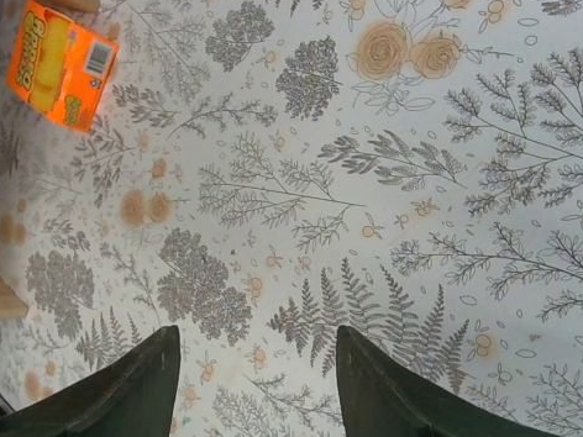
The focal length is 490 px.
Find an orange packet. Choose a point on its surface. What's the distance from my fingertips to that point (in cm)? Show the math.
Where the fingertips would meet: pixel (256, 337), depth ~ 14.9 cm
Orange packet: pixel (61, 62), depth ~ 51.4 cm
Forward = object depth - fingertip depth = 51.4 - 14.9 = 36.5 cm
Right of the fingertips ~ -21.2 cm
Down from the fingertips ~ -24.6 cm
Straight-line distance = sqrt(forward**2 + right**2 + down**2) = sqrt(36.5**2 + (-21.2)**2 + (-24.6)**2) = 48.9 cm
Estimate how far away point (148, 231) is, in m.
0.493
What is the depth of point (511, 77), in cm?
29.1
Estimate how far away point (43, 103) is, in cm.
53.6
